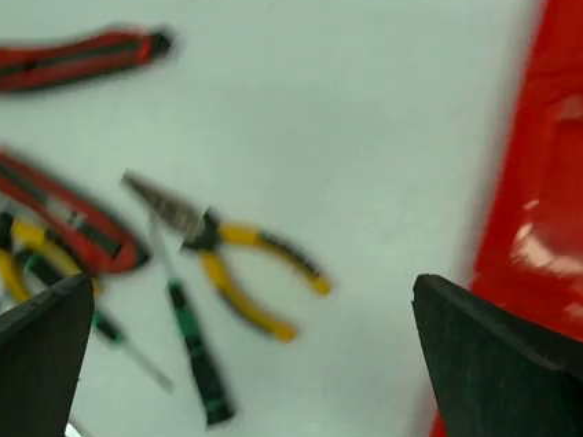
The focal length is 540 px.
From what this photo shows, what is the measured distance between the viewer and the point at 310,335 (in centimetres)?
35.6

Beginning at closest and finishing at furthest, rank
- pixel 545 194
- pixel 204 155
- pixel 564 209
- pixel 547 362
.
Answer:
pixel 547 362, pixel 545 194, pixel 564 209, pixel 204 155

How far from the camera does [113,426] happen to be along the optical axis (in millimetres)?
366

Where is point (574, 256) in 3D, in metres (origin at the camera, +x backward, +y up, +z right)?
(-0.338, -0.023, 0.172)

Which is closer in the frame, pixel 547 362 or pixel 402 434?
pixel 547 362

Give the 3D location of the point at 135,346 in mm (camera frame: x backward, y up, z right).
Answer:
(-369, -89, -108)

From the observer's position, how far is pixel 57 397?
120 millimetres

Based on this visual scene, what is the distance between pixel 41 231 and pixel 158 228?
84 millimetres

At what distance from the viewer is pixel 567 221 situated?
341 millimetres

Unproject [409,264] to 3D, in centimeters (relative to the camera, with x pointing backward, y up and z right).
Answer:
(-35.4, -2.9, 7.5)

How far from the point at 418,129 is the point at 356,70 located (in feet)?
0.191

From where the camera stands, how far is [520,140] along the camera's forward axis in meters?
0.321

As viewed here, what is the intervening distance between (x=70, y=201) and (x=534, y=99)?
0.996ft

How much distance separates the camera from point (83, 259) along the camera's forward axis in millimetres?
365

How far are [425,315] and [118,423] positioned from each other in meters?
0.293

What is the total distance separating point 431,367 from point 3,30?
0.412 meters

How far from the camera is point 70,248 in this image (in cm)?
36.8

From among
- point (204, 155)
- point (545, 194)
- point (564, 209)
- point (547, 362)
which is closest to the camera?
point (547, 362)

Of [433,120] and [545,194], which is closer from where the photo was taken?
[545,194]

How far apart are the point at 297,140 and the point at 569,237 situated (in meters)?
0.181

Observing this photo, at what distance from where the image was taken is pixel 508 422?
0.325ft

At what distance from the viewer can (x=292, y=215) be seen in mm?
365
